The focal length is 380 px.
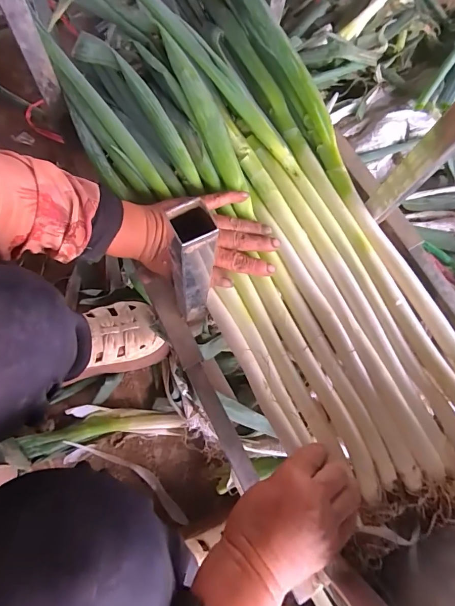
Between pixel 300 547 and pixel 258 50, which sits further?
pixel 258 50

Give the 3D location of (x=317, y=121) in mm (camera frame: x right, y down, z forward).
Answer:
(110, -228, 453)

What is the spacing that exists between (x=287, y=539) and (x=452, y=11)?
108.1 centimetres

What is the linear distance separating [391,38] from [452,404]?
0.736 m

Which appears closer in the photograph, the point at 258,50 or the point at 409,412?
the point at 409,412

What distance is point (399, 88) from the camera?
0.753m

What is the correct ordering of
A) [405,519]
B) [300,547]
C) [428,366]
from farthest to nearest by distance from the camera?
[428,366]
[405,519]
[300,547]

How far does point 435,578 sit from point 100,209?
0.436 m

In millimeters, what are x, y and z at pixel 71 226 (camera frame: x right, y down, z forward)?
(-136, -68, 318)

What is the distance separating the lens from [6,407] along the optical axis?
212mm

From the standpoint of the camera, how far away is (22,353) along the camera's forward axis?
0.210m

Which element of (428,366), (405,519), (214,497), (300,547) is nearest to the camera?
(300,547)

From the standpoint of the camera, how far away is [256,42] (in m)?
0.471

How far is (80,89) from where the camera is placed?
1.325ft

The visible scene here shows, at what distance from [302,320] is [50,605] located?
0.322 meters

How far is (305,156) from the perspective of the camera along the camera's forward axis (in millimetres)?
466

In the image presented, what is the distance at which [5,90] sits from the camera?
0.733 meters

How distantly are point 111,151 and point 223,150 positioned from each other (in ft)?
0.430

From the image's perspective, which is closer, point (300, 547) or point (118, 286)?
point (300, 547)

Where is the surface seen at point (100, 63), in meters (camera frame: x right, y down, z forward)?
(-0.159, -0.301, 0.433)

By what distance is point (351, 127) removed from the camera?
2.401ft

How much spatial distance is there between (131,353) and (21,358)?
0.371m

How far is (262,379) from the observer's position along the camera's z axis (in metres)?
0.387
